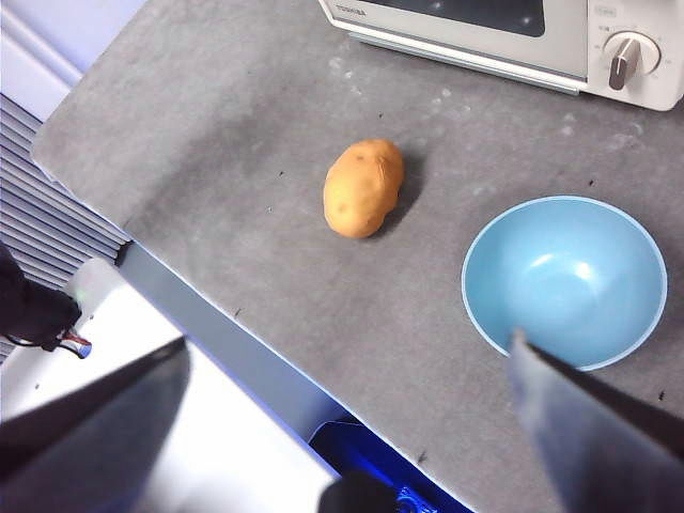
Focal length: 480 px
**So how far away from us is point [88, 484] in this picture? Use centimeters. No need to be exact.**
9 cm

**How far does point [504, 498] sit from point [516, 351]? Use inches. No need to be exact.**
9 in

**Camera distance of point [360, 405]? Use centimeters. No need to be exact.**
38 cm

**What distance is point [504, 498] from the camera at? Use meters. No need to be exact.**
0.32 m

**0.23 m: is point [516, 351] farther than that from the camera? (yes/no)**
no

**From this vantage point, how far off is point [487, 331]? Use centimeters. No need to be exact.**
32 cm

